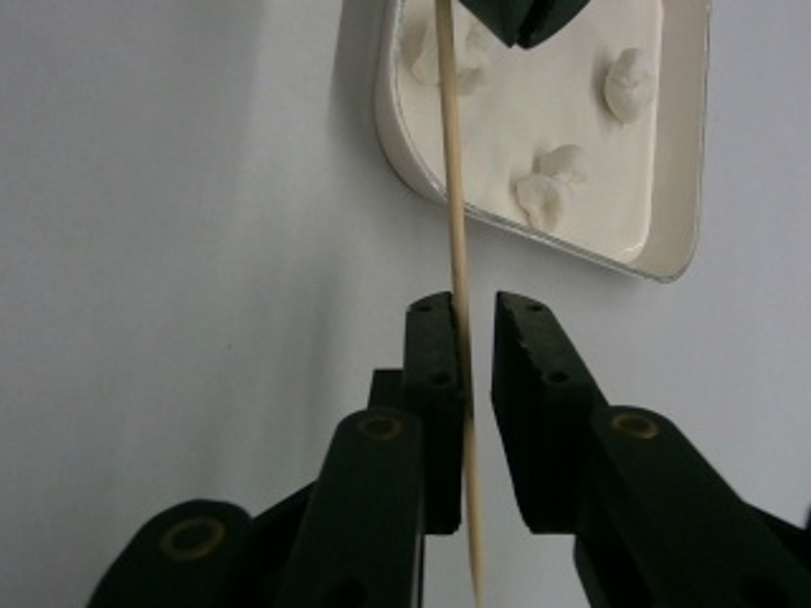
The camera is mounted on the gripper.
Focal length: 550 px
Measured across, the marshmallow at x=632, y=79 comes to 20 mm.
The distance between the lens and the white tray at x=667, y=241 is 217 mm.
